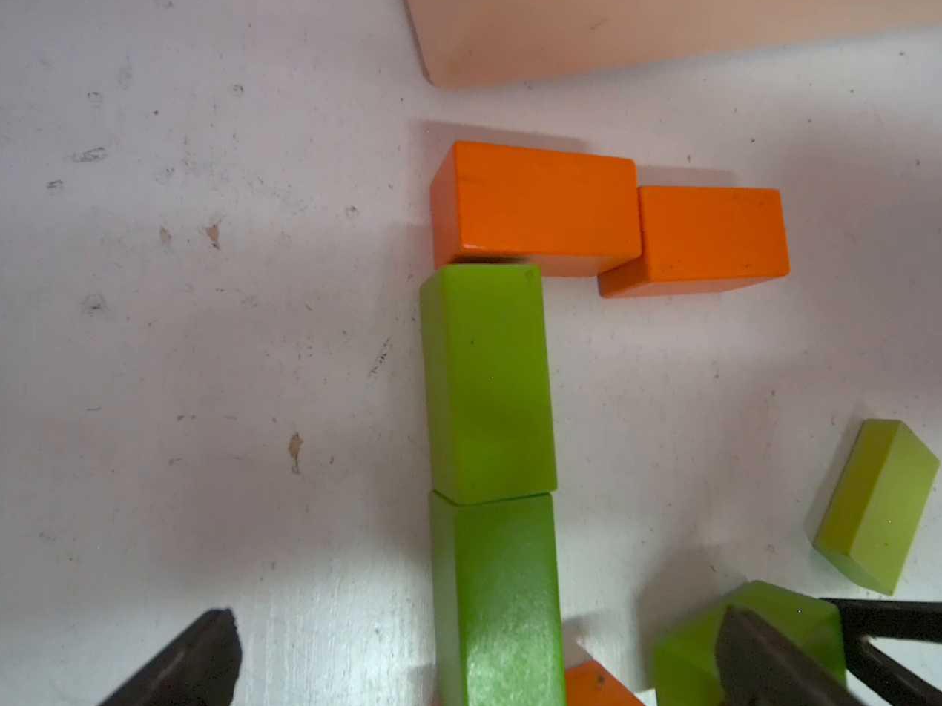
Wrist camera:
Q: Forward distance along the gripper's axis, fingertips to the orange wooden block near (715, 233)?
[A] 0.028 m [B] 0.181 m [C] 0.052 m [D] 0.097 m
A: D
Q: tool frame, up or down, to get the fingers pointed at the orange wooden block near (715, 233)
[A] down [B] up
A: B
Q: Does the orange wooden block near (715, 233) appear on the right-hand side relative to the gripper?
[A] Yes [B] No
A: A
